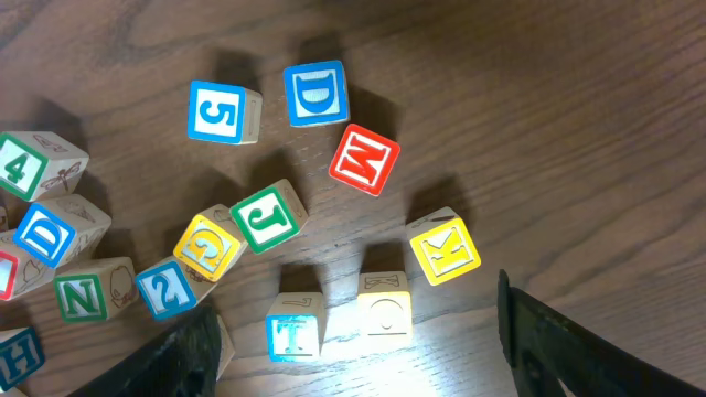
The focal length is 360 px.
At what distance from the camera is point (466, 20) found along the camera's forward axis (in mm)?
202

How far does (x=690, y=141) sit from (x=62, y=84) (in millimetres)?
379

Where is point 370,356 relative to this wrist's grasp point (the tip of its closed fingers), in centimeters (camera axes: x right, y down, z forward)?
(1.4, 7.3, 14.5)

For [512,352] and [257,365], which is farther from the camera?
[257,365]

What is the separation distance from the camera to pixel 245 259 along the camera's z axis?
0.233 m

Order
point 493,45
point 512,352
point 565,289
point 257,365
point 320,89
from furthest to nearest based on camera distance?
point 257,365
point 565,289
point 493,45
point 320,89
point 512,352

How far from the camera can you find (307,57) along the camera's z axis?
21.0 cm

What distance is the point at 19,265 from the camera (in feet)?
0.690

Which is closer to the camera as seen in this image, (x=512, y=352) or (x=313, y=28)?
(x=512, y=352)

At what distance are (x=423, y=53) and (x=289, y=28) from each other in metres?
0.079

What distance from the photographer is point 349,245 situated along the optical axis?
0.227 meters

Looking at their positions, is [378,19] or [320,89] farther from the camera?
[378,19]

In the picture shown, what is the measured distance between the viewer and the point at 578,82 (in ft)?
0.668

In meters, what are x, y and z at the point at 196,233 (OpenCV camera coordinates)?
(-0.085, 0.020, 0.200)

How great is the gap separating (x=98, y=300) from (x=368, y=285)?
16.1cm

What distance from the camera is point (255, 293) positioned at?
0.237 metres

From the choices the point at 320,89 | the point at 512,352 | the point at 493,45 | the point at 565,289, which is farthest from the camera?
the point at 565,289

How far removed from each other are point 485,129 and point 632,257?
122mm

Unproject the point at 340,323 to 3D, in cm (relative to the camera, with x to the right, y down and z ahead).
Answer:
(-0.6, 8.4, 23.7)

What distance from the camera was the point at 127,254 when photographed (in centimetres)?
23.7

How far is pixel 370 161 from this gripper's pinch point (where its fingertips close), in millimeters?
107

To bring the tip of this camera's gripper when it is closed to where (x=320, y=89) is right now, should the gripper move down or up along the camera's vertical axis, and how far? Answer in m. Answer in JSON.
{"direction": "up", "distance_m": 0.089}

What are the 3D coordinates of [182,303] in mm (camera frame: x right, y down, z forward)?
(-97, 63, 208)

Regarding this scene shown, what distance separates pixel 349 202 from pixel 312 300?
0.065 meters

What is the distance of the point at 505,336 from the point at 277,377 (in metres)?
0.199

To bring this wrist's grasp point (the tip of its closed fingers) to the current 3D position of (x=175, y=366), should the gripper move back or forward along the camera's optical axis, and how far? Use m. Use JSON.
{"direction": "back", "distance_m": 0.021}

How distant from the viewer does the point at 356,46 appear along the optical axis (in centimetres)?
20.8
